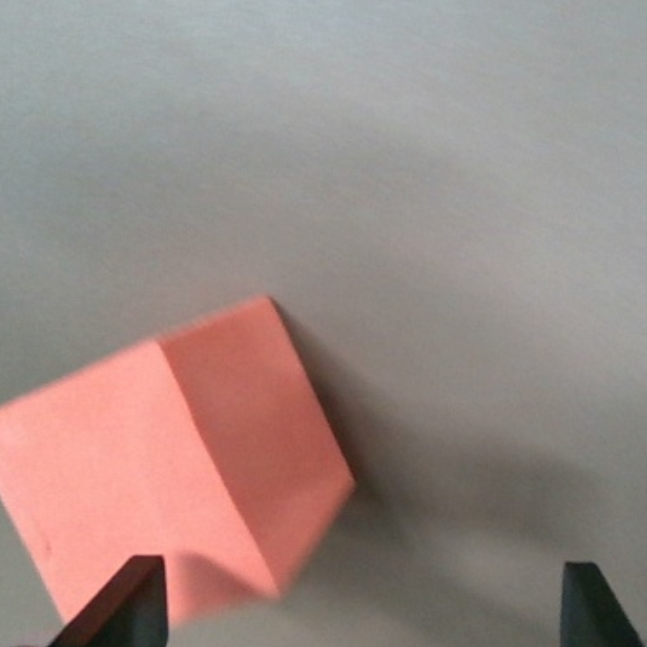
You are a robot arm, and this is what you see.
> What about the orange block at (169, 458), within 3.1 cm of the jaw tips?
No.
